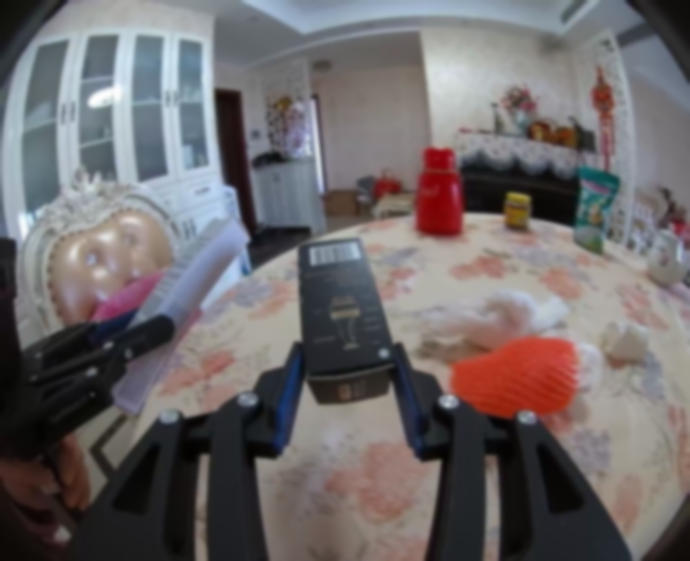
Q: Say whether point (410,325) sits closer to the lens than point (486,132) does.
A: yes
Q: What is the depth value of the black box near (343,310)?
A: 0.4 feet or so.
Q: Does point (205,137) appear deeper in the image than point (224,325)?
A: yes
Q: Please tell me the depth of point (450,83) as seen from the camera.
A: Somewhere near 6.4 feet.
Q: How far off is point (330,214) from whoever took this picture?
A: 13.8 feet from the camera.
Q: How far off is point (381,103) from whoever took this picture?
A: I'd estimate 11.0 feet.
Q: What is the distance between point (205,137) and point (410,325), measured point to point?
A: 6.6 feet
